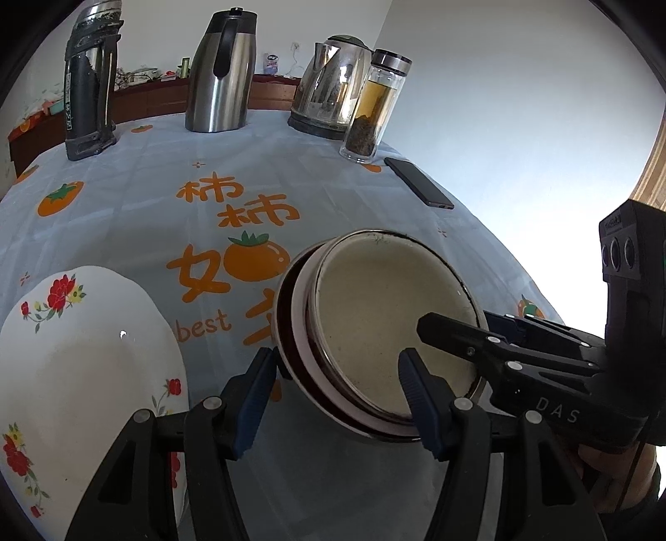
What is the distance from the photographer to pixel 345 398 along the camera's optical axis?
96 millimetres

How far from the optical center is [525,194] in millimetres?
1095

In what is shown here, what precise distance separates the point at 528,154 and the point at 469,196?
0.518 metres

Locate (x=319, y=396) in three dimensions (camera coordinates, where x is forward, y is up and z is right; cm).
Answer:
(9.4, -4.3, -0.7)

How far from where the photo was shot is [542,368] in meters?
0.076

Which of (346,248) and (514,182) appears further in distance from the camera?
(514,182)

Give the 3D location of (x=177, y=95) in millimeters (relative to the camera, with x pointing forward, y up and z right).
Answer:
(1212, 1420, -1176)

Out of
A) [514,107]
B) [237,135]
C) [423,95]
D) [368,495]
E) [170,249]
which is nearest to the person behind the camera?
[368,495]

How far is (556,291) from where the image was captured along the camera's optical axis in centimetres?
104.1

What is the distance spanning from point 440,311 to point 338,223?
15.9 cm

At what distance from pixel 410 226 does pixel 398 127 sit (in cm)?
204.7

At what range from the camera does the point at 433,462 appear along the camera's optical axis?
0.136m

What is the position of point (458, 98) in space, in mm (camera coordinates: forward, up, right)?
(1255, 1291, 841)

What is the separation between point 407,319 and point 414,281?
1.00 inches

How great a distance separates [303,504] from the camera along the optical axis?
104mm

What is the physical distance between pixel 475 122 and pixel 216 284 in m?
1.781

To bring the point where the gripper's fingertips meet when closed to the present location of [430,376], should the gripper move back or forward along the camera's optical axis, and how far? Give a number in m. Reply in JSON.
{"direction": "back", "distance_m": 0.040}

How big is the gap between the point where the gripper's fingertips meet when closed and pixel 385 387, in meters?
0.034

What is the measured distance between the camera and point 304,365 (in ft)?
0.323

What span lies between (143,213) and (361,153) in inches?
14.16

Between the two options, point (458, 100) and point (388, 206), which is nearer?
point (388, 206)

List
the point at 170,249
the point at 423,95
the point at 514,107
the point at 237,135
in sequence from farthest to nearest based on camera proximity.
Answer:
the point at 423,95 > the point at 514,107 > the point at 237,135 > the point at 170,249

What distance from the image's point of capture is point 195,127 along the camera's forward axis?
0.362 meters

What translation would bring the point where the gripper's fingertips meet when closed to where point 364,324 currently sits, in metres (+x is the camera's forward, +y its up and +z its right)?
(0.019, 0.013, 0.017)

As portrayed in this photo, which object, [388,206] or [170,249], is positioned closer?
[170,249]

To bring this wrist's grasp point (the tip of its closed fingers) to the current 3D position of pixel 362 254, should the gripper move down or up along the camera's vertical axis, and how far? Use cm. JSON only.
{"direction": "up", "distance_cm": 5.4}

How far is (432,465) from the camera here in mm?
135
